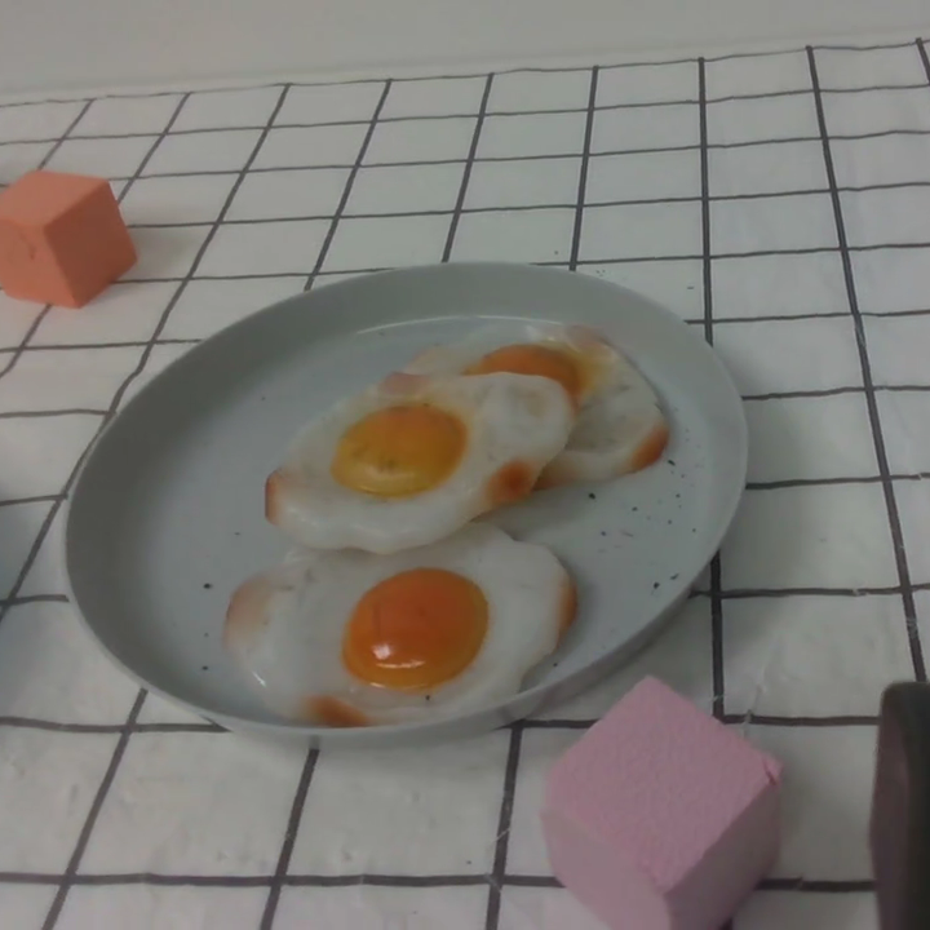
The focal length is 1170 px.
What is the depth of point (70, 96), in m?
0.572
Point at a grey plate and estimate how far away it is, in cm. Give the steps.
Position in the image: (168, 537)
Edges: (63, 560), (745, 455)
Apparent size = √((745 − 63)² + (560 − 455)²) = 690 px
Physical size ≈ 18.2 cm
Distance = focal length × physical size ÷ apparent size = 1170 × 18.2 ÷ 690 = 30.9 cm
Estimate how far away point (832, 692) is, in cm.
27.7
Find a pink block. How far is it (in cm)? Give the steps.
Position in the image: (661, 789)
Edges: (570, 748), (750, 889)
Apparent size = √((750 − 570)² + (889 − 748)²) = 229 px
Physical size ≈ 4.6 cm
Distance = focal length × physical size ÷ apparent size = 1170 × 4.6 ÷ 229 = 23.5 cm
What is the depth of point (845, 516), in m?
0.319
